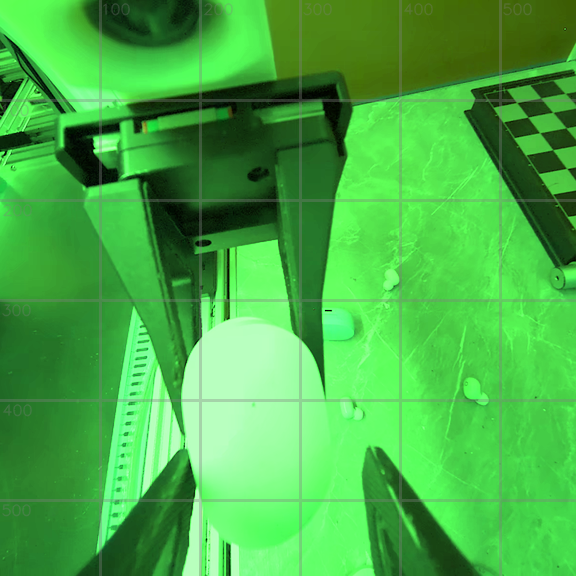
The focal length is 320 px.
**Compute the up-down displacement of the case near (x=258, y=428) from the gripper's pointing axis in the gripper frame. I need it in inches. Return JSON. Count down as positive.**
{"down_in": -0.9}

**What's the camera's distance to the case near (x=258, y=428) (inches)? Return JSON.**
{"estimate_in": 3.1}

